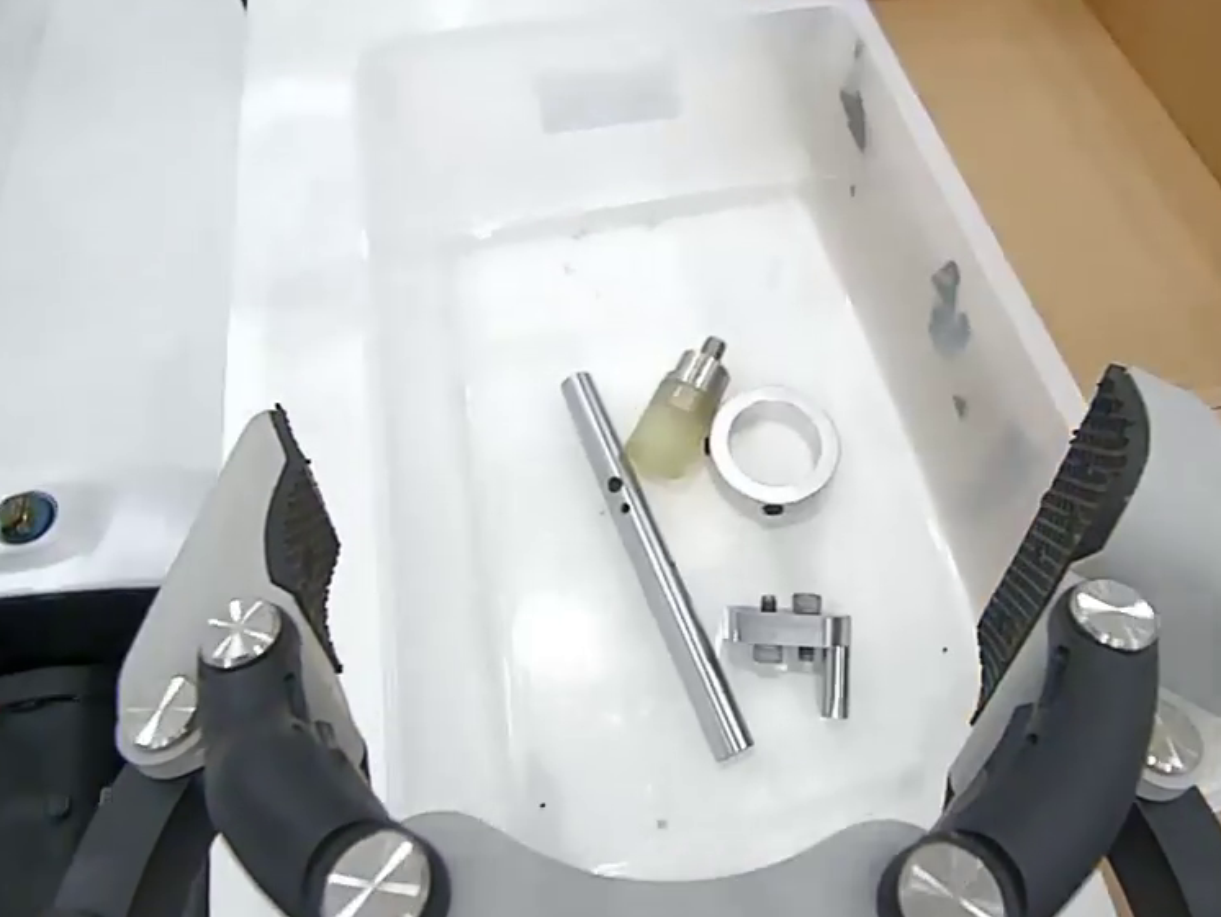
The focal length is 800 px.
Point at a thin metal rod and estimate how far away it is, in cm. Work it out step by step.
Location: (629, 511)
Edge pixels: (570, 375), (736, 754)
Apparent size = sqrt((736 - 570)^2 + (754 - 375)^2) = 414 px
Actual size ≈ 15.3 cm
Distance = focal length * actual size / apparent size = 800 * 15.3 / 414 = 29.6 cm
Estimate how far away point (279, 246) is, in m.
0.369
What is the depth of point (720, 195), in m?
0.385
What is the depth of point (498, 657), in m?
0.279
